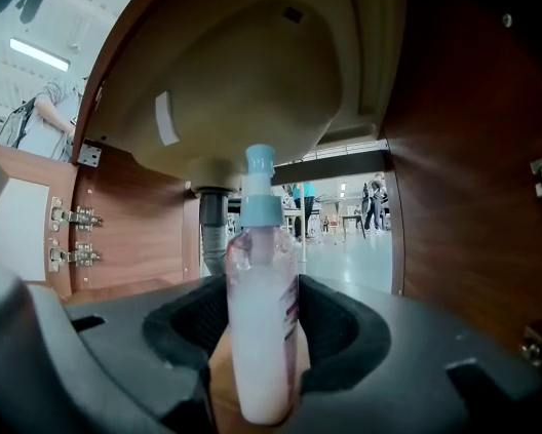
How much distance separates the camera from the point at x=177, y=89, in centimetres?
about 11.3 cm

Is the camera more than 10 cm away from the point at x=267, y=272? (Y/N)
N

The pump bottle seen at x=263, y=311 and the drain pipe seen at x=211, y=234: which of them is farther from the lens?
the drain pipe

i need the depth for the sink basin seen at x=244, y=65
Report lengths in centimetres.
about 9.4 cm

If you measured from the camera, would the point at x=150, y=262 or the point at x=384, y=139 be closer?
the point at x=384, y=139

